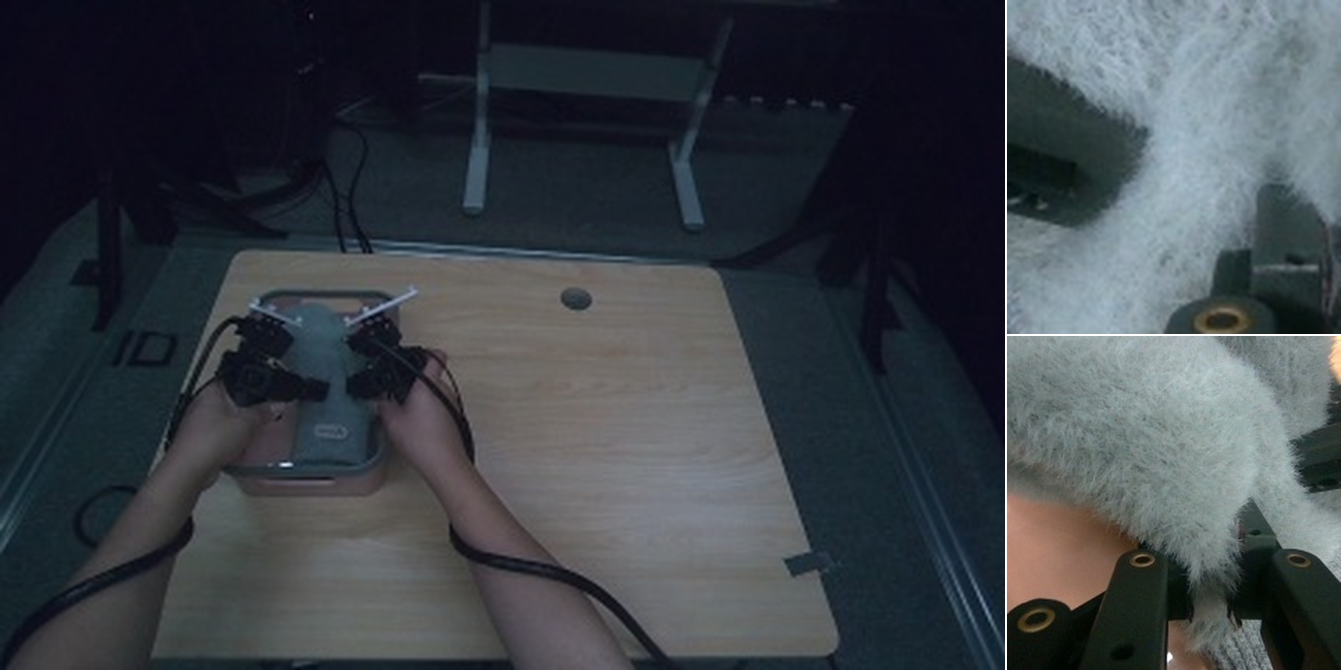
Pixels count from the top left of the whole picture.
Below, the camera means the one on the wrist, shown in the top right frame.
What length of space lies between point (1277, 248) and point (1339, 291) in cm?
1.4

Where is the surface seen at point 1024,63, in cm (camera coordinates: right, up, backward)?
(-2.1, 1.5, -10.2)

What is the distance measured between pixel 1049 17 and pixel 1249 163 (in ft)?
0.121

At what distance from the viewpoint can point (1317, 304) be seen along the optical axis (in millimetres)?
74

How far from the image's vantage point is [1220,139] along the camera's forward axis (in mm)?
90

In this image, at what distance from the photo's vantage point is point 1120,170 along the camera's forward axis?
0.111 metres

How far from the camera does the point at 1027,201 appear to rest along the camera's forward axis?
109 millimetres

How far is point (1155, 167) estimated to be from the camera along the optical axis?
0.359 feet

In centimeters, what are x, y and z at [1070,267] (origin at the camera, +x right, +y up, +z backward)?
(-1.7, -1.7, -12.1)

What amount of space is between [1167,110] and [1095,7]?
1.8cm

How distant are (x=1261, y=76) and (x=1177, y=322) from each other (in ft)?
0.110

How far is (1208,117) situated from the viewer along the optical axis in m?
0.089

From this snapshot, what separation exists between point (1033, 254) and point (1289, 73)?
61mm

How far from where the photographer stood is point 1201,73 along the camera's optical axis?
0.288ft

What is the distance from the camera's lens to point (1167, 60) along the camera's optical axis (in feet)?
0.308

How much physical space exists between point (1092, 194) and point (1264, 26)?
44 millimetres

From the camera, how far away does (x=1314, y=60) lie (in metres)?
0.084

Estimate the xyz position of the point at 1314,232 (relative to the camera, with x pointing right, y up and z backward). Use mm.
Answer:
(17, -8, -80)
